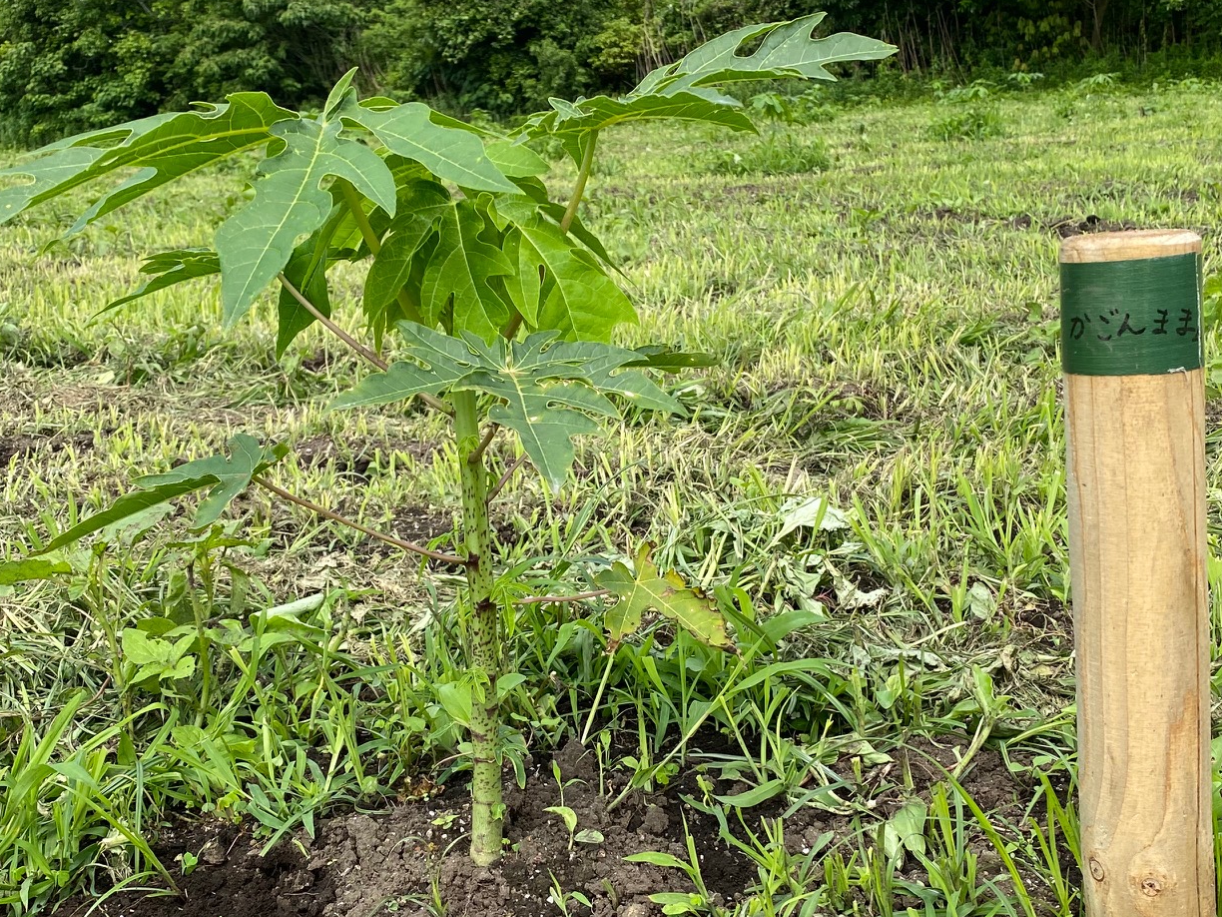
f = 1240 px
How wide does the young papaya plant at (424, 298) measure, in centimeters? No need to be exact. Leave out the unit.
47

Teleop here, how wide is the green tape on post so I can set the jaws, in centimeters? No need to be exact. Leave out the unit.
7

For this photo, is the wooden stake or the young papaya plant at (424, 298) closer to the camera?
wooden stake

